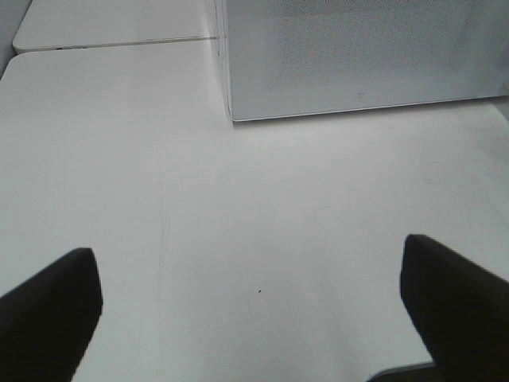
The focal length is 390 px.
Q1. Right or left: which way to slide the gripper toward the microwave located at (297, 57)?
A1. right

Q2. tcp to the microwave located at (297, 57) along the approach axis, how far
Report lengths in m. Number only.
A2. 0.382

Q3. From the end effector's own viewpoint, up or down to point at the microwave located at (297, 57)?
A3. up

